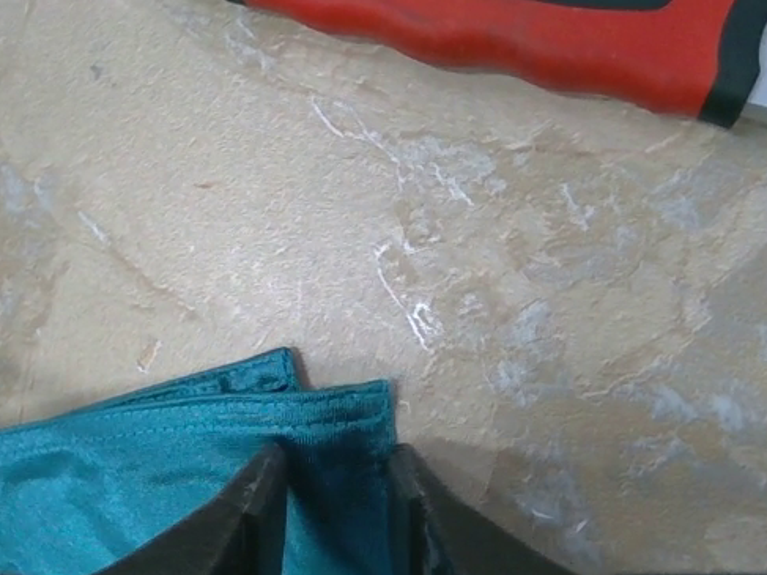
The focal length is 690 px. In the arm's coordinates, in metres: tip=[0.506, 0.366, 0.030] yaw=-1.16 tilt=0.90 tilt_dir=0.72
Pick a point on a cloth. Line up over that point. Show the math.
Cloth: at (37, 500)
Spot straight below the gripper: (345, 452)
Error right in the picture ≈ -0.092 m
Error up in the picture ≈ -0.019 m
Picture right, in the arm's axes = (cos(yaw), sin(yaw)) = (cos(-1.16), sin(-1.16)) = (0.399, -0.917)
Picture up, in the arm's axes = (-sin(yaw), cos(yaw)) = (0.917, 0.399)
Move = error right × picture right + error up × picture up = -0.092 × (0.399, -0.917) + (-0.019) × (0.917, 0.399) = (-0.054, 0.077) m
Target = tip + move = (0.506, 0.366) + (-0.054, 0.077) = (0.452, 0.443) m
Length of the move = √((-0.054)² + 0.077²) = 0.094 m
Lined up before moving (within 0.02 m)? 0.094 ≥ 0.02, so no
